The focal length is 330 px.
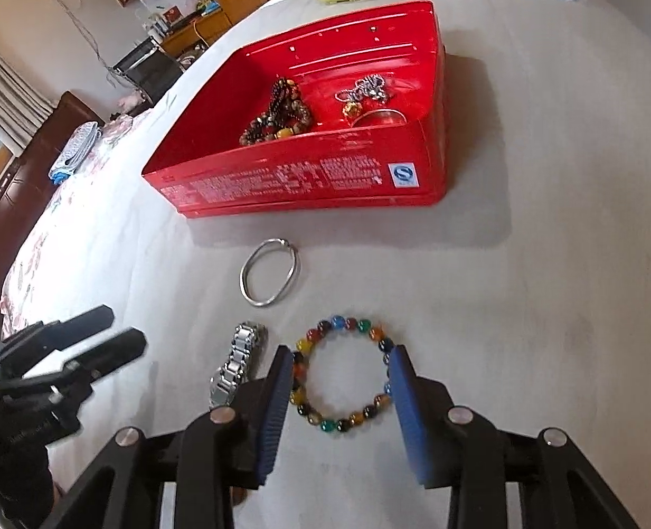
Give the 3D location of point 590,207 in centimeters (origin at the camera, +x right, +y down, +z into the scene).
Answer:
(16.7, -3.9, 15.4)

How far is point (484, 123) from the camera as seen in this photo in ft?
0.711

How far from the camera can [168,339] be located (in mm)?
234

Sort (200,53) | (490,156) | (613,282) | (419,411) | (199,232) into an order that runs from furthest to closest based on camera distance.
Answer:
1. (200,53)
2. (199,232)
3. (490,156)
4. (613,282)
5. (419,411)

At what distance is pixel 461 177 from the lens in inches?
7.94

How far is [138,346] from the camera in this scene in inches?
6.29

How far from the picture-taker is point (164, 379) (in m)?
0.216

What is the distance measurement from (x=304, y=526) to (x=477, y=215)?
207mm

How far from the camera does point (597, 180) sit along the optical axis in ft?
0.520

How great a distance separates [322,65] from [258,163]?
229 millimetres

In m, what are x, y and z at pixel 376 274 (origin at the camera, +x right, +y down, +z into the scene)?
(0.030, 0.006, 0.192)

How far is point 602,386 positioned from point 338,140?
0.633ft

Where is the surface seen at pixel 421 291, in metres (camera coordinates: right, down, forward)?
(0.053, 0.015, 0.175)

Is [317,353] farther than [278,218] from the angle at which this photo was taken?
No

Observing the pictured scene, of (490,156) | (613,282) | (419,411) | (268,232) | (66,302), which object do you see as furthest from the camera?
(66,302)

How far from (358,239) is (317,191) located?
43 millimetres

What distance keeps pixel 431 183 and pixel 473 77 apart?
0.166 metres

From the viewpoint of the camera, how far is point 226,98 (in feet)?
1.106

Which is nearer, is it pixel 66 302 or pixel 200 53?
pixel 66 302

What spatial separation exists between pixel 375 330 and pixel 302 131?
20.5cm

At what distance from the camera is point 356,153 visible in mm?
177

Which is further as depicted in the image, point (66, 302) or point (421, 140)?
point (66, 302)

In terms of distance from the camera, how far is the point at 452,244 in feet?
0.596
